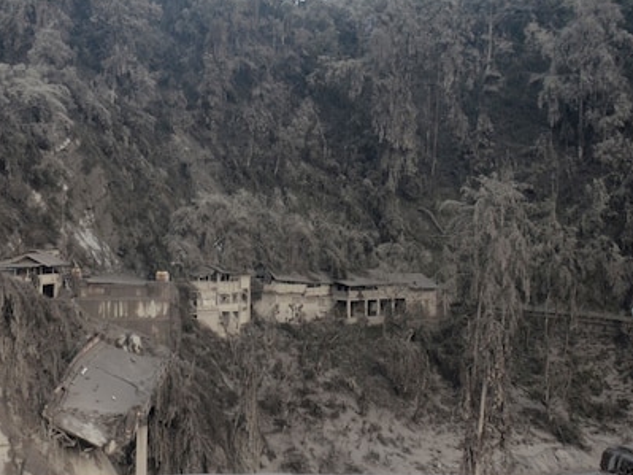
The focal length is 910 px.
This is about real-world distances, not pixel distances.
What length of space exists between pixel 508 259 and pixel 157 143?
17.2 m

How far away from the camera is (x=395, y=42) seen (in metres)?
47.2

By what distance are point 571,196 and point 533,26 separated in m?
9.34

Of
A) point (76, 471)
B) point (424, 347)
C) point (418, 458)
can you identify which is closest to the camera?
point (76, 471)

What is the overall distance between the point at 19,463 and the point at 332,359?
17.5 metres

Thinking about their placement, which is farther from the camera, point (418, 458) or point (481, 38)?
point (481, 38)

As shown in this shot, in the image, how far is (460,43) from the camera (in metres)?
48.4

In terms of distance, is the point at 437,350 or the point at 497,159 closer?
the point at 437,350

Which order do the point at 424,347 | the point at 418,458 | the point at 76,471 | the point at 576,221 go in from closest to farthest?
the point at 76,471 < the point at 418,458 < the point at 424,347 < the point at 576,221

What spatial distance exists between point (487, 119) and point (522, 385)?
1708cm

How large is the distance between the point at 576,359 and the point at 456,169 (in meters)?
13.6

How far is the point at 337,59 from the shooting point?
4820cm

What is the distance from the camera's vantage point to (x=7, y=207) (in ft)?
104

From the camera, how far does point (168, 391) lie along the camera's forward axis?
70.2 feet

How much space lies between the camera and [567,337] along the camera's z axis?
37.5 meters

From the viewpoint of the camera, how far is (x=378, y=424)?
32.3 metres

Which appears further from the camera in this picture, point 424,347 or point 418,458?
point 424,347

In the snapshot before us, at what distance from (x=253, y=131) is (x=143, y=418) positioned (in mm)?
26786

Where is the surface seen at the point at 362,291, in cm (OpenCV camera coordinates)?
(178, 219, 3724)

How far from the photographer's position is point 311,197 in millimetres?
43841

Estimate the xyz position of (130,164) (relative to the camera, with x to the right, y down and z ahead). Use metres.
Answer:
(-7.96, -3.16, 38.86)

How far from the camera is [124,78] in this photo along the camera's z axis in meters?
42.0

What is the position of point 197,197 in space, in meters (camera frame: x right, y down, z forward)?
(-5.12, -1.71, 39.19)
